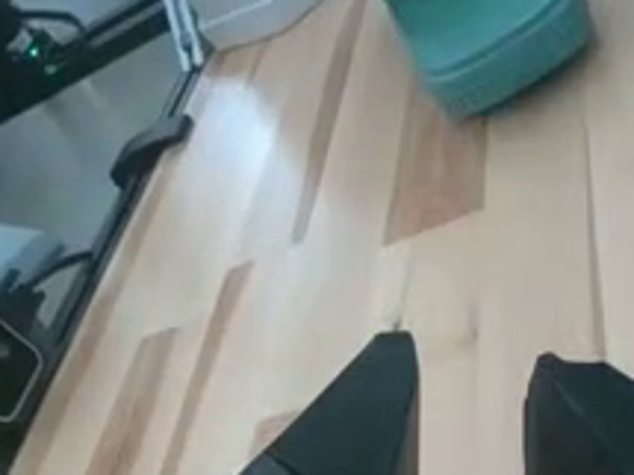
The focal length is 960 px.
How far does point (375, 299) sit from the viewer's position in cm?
36.4

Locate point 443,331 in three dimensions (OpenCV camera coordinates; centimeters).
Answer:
(4.4, 3.2, 32.9)

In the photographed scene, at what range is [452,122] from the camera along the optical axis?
427 millimetres

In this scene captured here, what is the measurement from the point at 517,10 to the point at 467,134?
0.06 meters

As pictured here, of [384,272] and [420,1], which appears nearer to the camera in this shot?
[384,272]

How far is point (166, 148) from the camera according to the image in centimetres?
60.5

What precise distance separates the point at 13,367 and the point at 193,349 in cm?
9.4

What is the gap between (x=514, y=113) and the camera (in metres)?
0.40

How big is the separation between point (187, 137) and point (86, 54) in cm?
27.6

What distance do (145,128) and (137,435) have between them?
0.944 ft

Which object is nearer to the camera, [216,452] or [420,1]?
[216,452]

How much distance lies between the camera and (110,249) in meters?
0.54

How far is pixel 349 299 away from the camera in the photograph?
375mm

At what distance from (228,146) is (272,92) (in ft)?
0.15

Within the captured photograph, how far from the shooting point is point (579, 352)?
286 millimetres

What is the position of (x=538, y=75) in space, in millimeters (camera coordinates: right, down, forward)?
(93, -68, 394)

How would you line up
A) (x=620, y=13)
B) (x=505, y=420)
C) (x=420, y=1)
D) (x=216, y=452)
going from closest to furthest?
(x=505, y=420), (x=216, y=452), (x=620, y=13), (x=420, y=1)

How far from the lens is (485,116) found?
0.41m

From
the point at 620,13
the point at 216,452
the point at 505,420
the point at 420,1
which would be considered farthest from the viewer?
the point at 420,1

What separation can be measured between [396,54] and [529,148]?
15.5 centimetres

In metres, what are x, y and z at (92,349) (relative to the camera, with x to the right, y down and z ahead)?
(-0.107, 0.053, 0.470)

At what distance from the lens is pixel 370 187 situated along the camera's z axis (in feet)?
1.40
